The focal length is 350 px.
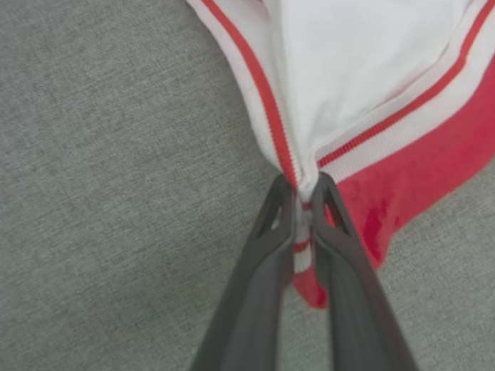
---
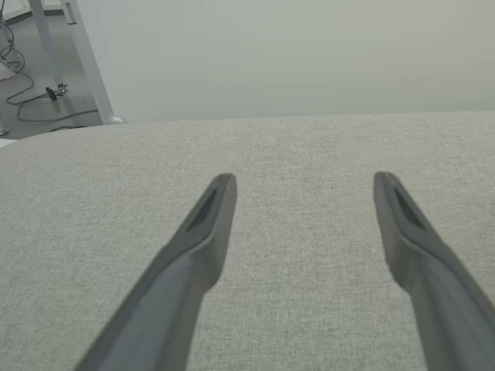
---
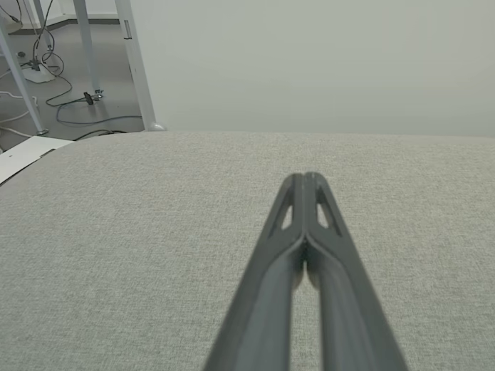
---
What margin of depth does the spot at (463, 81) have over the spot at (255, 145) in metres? 0.143
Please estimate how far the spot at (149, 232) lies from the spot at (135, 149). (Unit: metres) 0.174
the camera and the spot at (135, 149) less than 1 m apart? Yep
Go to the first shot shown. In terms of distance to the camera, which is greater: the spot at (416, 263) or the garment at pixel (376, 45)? spot at (416, 263)
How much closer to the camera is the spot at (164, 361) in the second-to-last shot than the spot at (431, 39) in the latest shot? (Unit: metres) 0.482
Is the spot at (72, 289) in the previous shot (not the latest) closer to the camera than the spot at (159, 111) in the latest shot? Yep
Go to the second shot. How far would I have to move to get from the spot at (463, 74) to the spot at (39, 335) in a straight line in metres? 0.663
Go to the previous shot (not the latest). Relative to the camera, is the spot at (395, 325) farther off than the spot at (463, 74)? Nope
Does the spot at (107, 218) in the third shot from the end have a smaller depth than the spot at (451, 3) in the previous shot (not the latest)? Yep
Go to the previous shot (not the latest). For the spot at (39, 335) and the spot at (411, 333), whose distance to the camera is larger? spot at (39, 335)
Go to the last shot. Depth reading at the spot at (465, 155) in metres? 0.379
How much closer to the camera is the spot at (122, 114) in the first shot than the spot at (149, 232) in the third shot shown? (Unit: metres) 0.180
